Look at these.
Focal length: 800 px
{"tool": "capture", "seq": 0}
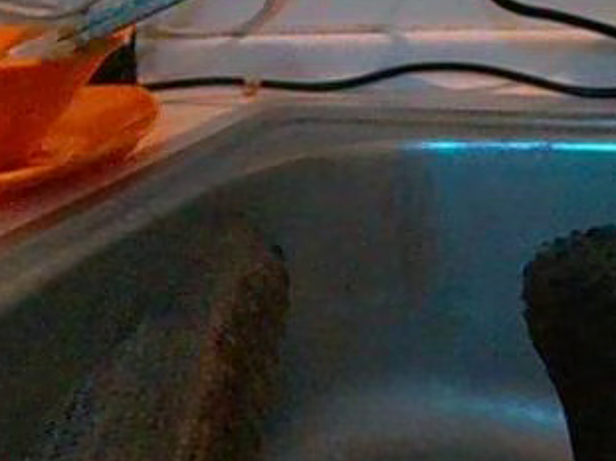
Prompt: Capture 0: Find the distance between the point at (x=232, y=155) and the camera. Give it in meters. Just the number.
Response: 0.41

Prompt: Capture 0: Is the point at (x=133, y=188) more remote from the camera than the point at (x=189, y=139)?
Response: No.

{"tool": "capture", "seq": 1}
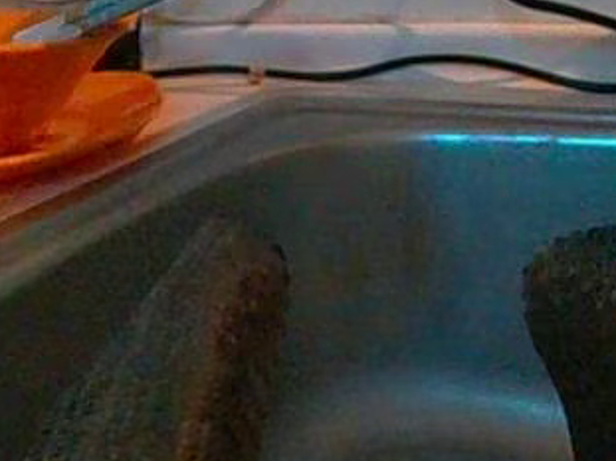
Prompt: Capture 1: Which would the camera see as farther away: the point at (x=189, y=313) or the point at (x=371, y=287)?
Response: point at (x=371, y=287)

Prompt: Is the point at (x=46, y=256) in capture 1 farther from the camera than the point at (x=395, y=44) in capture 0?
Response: No.

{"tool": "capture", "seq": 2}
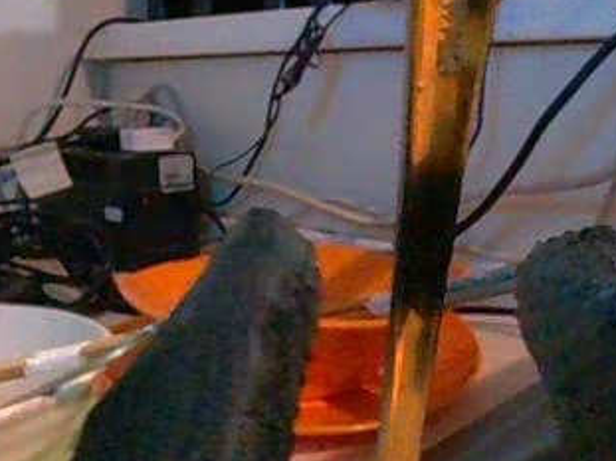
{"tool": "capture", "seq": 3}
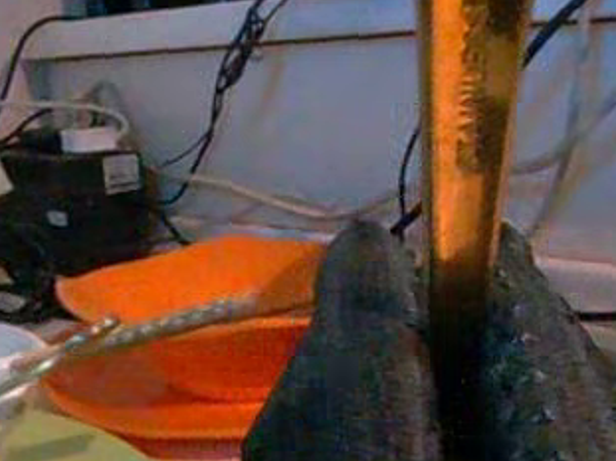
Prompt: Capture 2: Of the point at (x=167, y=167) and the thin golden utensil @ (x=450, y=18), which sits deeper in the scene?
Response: point at (x=167, y=167)

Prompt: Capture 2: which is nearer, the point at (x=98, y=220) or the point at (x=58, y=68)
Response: point at (x=98, y=220)

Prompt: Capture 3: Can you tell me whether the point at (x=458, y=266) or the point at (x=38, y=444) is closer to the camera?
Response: point at (x=458, y=266)

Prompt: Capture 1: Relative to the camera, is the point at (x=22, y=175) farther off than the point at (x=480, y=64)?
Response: No.

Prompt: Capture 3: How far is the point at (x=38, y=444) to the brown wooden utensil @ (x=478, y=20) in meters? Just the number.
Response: 0.34

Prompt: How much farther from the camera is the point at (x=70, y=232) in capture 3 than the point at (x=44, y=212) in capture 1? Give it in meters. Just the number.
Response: 0.38

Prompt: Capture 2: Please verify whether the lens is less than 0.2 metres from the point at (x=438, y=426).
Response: No.

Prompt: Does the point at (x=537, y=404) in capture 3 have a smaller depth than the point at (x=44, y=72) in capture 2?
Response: Yes.

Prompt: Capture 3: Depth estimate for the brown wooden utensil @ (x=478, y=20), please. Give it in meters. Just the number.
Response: 0.06

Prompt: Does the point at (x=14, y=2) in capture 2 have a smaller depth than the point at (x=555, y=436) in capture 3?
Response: No.

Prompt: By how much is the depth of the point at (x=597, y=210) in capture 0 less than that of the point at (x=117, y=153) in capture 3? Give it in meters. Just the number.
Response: 0.39

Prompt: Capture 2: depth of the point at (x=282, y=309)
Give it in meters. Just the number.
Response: 0.08

